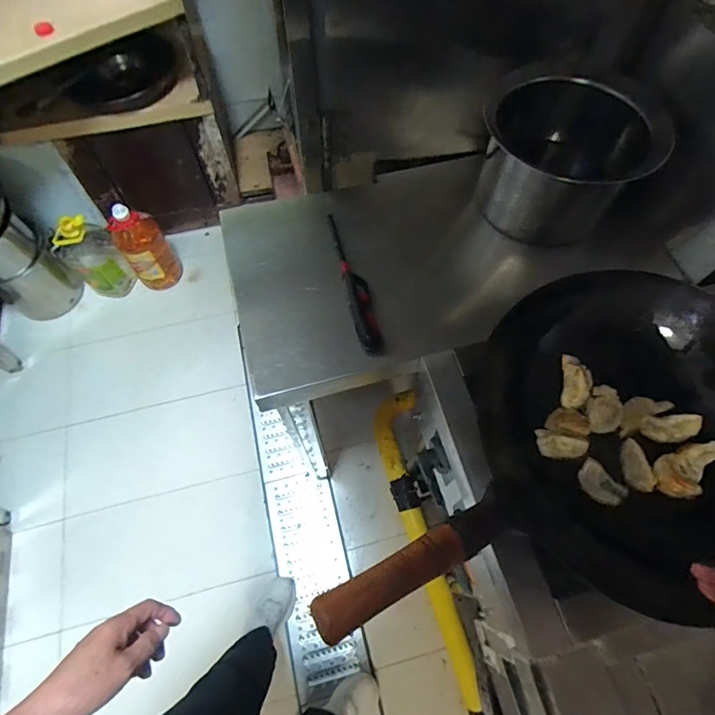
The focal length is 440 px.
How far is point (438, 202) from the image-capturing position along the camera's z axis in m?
0.832

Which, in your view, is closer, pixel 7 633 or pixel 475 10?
pixel 475 10

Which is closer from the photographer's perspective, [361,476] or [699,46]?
[699,46]

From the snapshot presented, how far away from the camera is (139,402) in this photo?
1506 mm

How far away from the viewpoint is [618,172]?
716 millimetres

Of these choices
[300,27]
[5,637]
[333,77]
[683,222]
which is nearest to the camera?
[300,27]

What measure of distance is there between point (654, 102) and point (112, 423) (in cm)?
160.7

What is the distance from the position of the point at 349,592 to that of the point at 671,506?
0.443 metres

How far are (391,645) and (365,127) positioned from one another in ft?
4.071

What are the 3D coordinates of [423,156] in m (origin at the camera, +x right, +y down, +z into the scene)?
(0.129, -0.390, 0.848)

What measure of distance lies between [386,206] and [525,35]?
0.370 metres

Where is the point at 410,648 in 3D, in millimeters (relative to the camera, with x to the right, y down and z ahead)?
(142, 773, 1163)

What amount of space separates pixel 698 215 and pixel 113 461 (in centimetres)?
163.4

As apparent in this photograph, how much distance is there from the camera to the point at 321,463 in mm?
1344

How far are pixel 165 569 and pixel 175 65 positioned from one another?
1488 mm

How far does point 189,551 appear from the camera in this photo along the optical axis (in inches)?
50.52

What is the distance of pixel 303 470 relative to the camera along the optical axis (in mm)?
1344

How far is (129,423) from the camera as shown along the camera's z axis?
1462 mm

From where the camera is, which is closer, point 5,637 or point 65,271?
point 5,637

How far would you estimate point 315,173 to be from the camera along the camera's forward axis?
818mm

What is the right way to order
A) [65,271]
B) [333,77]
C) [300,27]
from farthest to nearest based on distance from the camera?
[65,271] > [333,77] > [300,27]

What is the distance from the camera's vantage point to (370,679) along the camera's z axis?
1108mm

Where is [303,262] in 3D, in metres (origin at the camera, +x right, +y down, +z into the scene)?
(-0.091, -0.161, 0.742)
